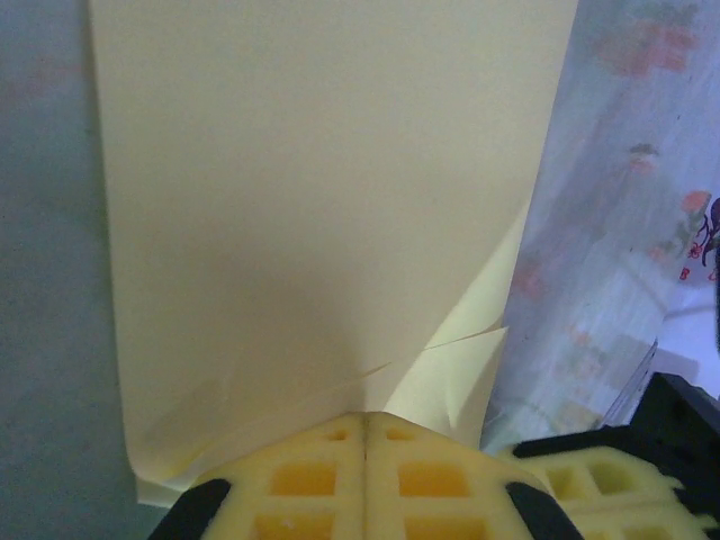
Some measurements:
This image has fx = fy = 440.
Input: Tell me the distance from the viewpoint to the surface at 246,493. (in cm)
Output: 6.1 centimeters
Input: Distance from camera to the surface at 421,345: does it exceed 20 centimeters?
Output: no
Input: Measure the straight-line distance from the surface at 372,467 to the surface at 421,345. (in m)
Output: 0.038 meters
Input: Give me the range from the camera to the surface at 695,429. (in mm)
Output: 127 millimeters
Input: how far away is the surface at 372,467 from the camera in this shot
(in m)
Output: 0.067 meters
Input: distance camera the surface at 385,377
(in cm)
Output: 9.5 centimeters
